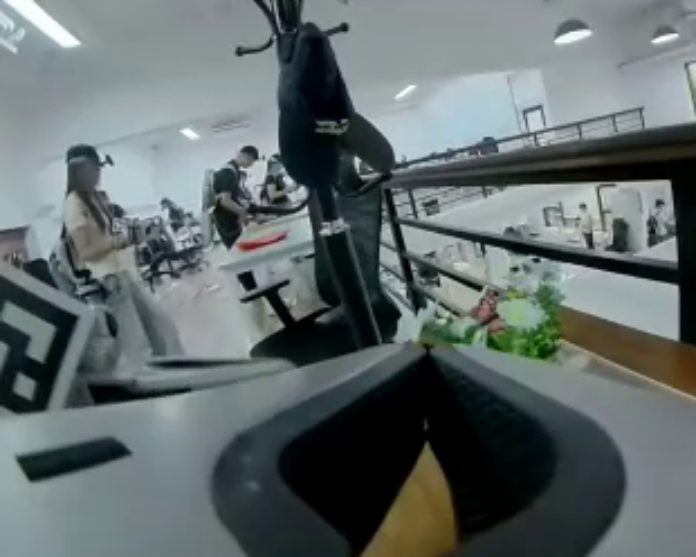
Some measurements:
[INFO] flower position in the image: x=513, y=317
